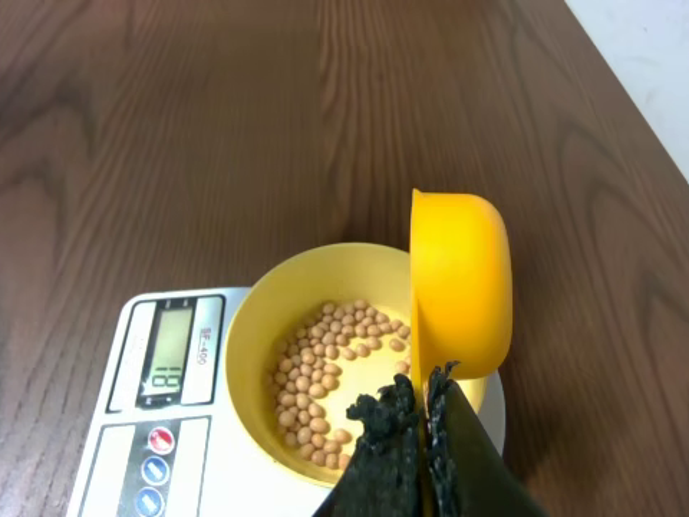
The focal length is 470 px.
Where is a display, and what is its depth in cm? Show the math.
Position in the image: (164, 374)
Edges: (160, 393), (180, 309)
Size in the image = sqrt((180 - 160)^2 + (393 - 309)^2) = 86 px
True size: about 5.0 cm
Distance from the camera = focal length * true size / size in the image = 470 * 5.0 / 86 = 27.3 cm
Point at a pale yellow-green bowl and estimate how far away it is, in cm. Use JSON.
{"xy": [336, 273], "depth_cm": 25.6}
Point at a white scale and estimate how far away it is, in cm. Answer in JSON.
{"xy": [174, 464], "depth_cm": 23.1}
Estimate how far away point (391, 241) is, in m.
0.36
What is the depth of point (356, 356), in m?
0.26
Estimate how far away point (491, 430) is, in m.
0.24
